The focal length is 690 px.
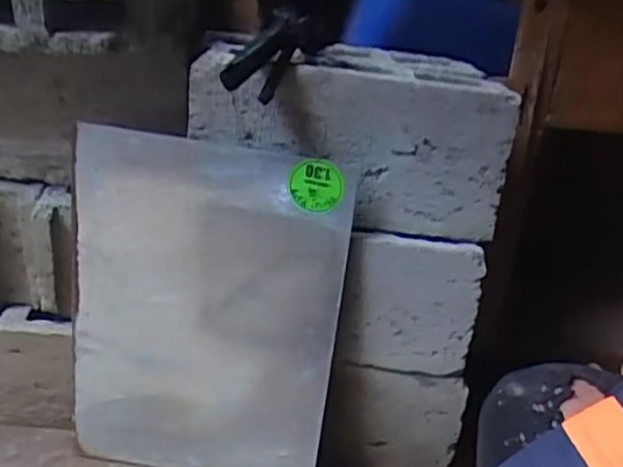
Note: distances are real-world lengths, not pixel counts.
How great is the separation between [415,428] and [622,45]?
67.9 centimetres

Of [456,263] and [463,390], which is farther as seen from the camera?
[463,390]

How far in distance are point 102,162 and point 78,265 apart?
0.516ft

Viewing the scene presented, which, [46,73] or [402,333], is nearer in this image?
[46,73]

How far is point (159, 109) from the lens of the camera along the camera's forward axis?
0.888 metres

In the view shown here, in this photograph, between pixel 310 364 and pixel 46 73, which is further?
pixel 310 364

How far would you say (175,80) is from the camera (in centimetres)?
83.2

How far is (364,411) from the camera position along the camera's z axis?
1015mm

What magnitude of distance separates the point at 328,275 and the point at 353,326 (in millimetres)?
87

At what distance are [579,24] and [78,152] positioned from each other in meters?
0.754

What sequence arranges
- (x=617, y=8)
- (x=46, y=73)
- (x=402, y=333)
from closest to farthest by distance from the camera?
(x=46, y=73), (x=402, y=333), (x=617, y=8)

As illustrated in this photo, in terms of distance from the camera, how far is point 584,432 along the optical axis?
1.073 ft

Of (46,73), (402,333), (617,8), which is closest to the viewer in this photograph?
(46,73)

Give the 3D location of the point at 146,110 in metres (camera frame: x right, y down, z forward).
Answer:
(-0.211, -0.158, 0.893)

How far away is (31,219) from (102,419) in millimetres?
326

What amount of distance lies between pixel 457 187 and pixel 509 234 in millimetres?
305

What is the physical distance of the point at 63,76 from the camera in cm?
82.6

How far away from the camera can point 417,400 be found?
1.005 m

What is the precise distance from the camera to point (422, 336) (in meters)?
0.947

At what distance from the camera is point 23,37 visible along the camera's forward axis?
77.3 cm

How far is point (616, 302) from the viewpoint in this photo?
4.137ft

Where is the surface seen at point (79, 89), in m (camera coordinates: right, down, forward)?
(-0.280, -0.174, 0.845)

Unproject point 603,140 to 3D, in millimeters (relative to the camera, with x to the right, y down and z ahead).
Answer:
(519, -165, 1195)
